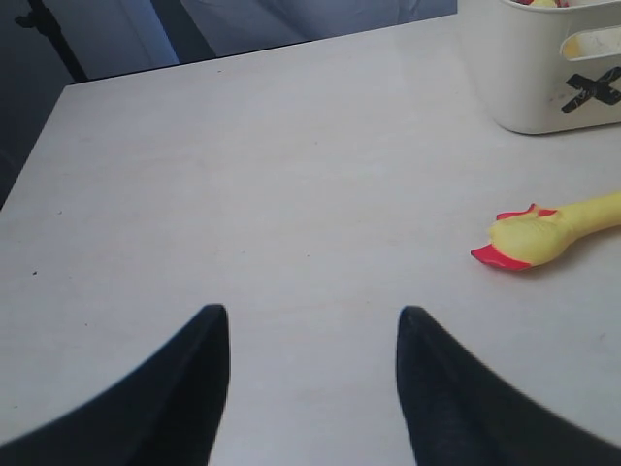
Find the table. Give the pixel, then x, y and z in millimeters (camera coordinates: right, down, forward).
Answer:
(244,175), at (-73, -40, 531)

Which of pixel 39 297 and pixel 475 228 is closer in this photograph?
pixel 475 228

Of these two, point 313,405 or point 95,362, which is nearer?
point 313,405

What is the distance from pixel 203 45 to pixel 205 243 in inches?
26.60

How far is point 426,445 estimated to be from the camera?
95 millimetres

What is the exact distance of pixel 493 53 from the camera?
0.450 meters

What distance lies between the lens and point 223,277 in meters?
0.449

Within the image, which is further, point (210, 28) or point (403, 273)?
point (210, 28)

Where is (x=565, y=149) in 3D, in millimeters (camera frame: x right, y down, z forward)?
(247, -59, 466)

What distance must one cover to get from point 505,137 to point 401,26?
0.825 ft

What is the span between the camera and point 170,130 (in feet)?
1.996

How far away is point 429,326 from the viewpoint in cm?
10.4

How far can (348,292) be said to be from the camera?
0.414 metres

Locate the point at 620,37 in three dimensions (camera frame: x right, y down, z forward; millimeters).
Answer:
(308, -172, 477)

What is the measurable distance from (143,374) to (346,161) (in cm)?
44.3

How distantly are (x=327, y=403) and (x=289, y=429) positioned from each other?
33mm

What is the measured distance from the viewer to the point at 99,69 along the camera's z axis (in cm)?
108.8

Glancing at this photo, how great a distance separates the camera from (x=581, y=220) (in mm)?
382
